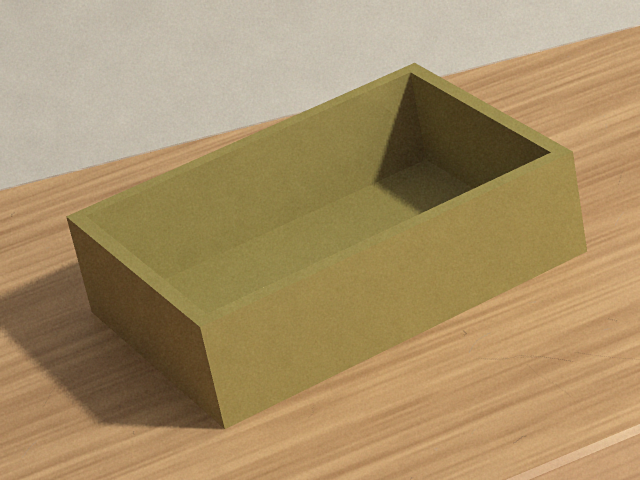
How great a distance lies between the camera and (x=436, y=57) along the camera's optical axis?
3.408 ft

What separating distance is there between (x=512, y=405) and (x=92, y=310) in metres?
0.180

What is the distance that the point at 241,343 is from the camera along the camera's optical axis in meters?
0.820

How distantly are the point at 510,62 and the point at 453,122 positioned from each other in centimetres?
10.7

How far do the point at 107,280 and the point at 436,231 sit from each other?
12.2 centimetres

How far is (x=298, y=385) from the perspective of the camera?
2.754 ft

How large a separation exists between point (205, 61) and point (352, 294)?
0.265 metres

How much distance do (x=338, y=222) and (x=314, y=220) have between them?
0.40 inches

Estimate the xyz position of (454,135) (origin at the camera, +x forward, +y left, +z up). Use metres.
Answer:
(0.929, -0.051, 0.040)

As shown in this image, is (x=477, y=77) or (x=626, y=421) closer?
(x=626, y=421)

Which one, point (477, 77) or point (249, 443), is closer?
point (249, 443)

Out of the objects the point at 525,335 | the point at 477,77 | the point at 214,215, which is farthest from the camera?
the point at 477,77

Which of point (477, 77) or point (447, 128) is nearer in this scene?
point (447, 128)

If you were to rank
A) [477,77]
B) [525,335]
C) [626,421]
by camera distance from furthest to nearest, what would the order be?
[477,77], [525,335], [626,421]

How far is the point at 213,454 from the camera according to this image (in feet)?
2.685

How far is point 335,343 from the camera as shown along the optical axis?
33.12 inches

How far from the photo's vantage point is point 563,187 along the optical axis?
0.869 metres

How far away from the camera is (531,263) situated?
0.874m

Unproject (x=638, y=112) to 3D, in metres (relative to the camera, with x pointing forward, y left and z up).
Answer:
(0.968, -0.126, 0.050)

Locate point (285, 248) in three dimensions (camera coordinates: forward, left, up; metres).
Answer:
(0.920, 0.013, -0.003)

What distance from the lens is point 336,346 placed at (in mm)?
842

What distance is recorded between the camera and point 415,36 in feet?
3.477
